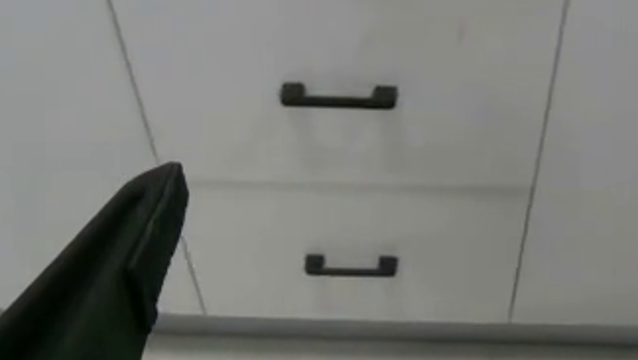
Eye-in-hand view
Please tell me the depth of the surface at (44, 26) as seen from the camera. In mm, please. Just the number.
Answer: 590
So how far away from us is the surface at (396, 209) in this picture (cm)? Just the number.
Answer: 64.8
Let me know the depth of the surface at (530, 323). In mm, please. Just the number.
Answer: 727
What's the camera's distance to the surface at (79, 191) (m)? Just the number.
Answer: 0.700
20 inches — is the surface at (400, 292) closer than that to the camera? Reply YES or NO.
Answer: NO
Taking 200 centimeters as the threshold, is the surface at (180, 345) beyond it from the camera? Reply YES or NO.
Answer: NO
